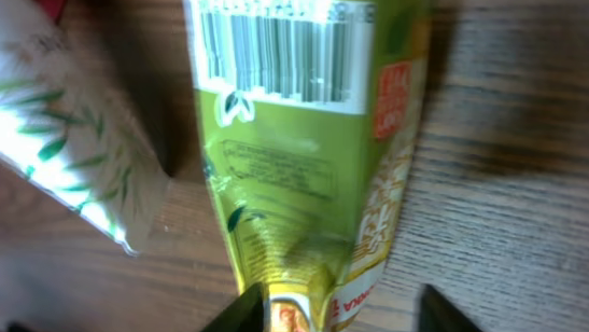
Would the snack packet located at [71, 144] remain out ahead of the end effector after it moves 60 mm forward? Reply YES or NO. NO
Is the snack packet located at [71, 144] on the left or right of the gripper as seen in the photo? left
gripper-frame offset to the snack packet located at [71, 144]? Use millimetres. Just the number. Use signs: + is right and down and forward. -84, -35, 29
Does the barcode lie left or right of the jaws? left
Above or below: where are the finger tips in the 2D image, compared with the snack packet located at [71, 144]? below
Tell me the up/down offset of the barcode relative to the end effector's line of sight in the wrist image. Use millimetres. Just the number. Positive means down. -66
